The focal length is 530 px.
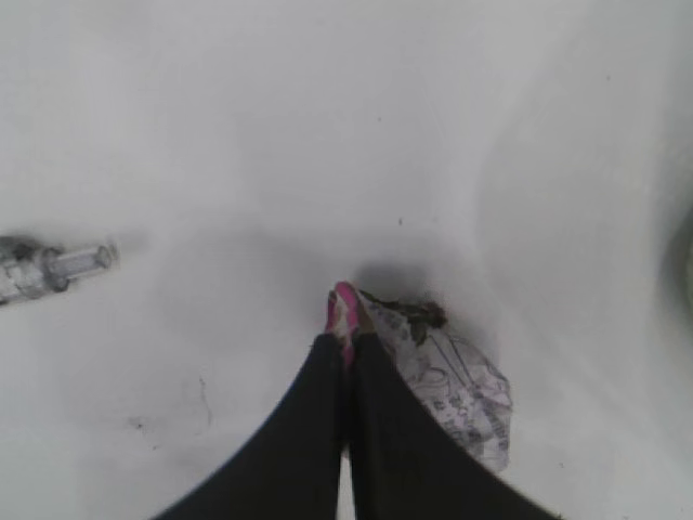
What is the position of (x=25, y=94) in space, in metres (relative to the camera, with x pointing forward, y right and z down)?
(0.120, -0.072, -0.032)

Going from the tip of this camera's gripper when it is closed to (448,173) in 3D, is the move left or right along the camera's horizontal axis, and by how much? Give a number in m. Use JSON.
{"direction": "right", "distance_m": 0.026}

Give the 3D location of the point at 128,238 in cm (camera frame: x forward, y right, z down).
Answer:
(13.0, -5.4, 0.0)

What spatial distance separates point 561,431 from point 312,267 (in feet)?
0.287

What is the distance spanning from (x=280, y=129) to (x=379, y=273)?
0.144ft

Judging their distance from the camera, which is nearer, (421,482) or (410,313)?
(421,482)

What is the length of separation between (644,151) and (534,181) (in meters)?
0.029

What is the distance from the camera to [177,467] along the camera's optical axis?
0.146 meters

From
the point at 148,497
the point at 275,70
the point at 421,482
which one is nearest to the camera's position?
the point at 421,482

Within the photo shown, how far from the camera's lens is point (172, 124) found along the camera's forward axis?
0.408ft

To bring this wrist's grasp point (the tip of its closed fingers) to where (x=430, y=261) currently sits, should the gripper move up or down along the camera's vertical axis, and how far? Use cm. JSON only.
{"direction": "up", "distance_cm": 2.0}

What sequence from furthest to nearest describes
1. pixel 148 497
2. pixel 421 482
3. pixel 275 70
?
1. pixel 148 497
2. pixel 275 70
3. pixel 421 482

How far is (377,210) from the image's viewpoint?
134 mm

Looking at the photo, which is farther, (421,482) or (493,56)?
(493,56)

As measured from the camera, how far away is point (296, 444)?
0.250 feet

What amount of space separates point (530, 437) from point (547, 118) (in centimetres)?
8.9

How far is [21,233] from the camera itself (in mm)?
126

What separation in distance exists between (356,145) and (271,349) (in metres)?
0.057

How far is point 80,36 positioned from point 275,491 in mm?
105

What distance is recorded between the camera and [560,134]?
13.3 cm

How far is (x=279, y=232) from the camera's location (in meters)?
0.133

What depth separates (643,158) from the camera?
0.448ft

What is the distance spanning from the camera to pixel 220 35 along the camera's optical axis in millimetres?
121

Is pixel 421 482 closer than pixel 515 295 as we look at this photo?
Yes

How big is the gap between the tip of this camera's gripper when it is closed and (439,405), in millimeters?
25

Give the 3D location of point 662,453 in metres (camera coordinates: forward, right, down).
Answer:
(0.159, 0.093, 0.063)

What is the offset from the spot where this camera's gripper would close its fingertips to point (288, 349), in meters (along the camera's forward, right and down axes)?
(0.019, -0.015, 0.004)
